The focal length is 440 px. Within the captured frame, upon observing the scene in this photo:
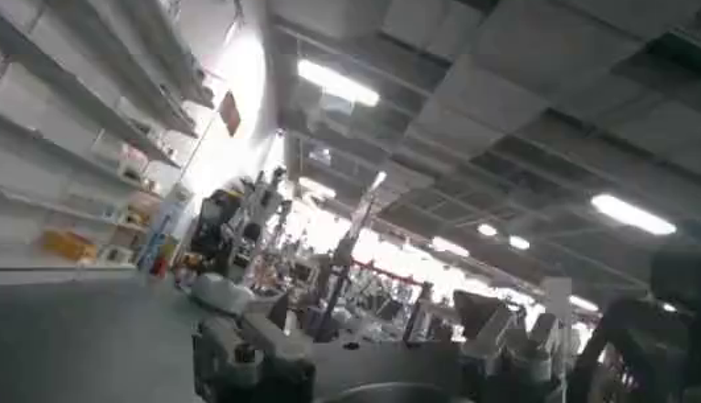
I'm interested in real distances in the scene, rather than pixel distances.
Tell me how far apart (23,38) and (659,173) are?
20.486 ft

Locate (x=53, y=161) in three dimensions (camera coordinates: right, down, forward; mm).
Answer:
(-1919, -256, 2818)

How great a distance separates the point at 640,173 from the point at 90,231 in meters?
5.995

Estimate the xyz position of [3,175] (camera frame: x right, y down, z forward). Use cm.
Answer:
(-193.3, -14.7, 242.7)

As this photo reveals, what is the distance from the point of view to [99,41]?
250.5 cm

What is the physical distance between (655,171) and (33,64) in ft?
20.331

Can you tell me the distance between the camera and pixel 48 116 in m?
2.551

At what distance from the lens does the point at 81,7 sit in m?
2.097

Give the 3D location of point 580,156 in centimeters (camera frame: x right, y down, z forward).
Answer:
(284.9, -55.6, 536.5)

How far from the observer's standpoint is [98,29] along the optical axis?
232.8cm

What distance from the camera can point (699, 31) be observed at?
3.228 m

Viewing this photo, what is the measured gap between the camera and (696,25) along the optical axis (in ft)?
10.597

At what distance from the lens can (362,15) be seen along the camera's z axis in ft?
17.523

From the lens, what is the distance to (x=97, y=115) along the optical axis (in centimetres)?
289.9

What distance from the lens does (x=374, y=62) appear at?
6.091 meters

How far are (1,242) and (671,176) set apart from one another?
663.4 centimetres

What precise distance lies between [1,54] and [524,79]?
399.2 centimetres
